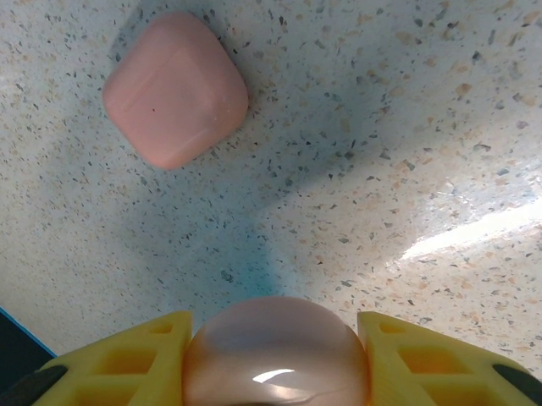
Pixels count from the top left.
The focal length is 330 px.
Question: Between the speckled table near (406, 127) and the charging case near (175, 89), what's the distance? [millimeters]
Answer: Somewhere around 78 mm.

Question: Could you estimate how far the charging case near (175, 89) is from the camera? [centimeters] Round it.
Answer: Depth: 11 cm.

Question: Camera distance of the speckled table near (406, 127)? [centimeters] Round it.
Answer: 11 cm.

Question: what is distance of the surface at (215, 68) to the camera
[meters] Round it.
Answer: The camera is 0.11 m from the surface at (215, 68).

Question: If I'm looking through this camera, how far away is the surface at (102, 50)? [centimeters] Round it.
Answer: Close to 14 cm.

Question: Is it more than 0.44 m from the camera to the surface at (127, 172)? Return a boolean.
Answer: false

